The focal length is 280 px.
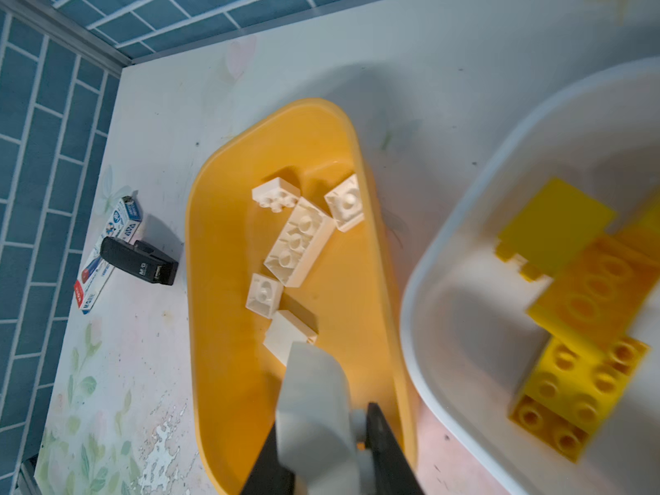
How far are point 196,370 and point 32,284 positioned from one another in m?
0.499

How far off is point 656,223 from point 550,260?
4.0 centimetres

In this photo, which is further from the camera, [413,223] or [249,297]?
[249,297]

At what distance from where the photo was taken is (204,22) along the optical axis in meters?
0.378

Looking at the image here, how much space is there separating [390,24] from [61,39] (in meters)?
0.538

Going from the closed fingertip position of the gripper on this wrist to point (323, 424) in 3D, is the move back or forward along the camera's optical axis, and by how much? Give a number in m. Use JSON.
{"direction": "back", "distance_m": 0.025}

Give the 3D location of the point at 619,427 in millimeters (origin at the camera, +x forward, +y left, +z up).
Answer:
(142, -149, -87)

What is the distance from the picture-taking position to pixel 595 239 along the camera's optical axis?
5.56 inches

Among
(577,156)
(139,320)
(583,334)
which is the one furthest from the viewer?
(139,320)

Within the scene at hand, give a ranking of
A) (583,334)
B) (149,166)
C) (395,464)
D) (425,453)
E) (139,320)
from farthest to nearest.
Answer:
(149,166), (139,320), (425,453), (583,334), (395,464)

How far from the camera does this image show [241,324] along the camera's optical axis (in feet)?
0.822

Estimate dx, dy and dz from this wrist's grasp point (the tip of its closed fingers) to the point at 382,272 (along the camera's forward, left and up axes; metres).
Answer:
(0.056, -0.030, 0.041)

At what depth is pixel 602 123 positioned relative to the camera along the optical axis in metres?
0.132

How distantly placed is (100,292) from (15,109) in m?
0.294

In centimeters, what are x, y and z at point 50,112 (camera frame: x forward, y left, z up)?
(46.5, 46.6, 21.0)

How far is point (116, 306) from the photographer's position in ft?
1.335

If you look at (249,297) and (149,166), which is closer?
(249,297)

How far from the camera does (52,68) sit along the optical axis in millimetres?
459

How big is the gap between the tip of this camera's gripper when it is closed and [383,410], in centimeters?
12.9

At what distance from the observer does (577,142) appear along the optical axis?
145 mm

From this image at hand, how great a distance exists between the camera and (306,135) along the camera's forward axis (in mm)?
218

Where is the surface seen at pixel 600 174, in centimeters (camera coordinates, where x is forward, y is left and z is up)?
(16.0, -15.1, 3.8)

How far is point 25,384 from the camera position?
1.616 ft

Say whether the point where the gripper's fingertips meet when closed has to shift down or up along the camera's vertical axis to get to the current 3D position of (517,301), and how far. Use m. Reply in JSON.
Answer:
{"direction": "up", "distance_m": 0.023}

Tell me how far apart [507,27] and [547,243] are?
0.152 m

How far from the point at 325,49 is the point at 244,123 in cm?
11.3

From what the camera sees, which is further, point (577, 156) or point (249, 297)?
point (249, 297)
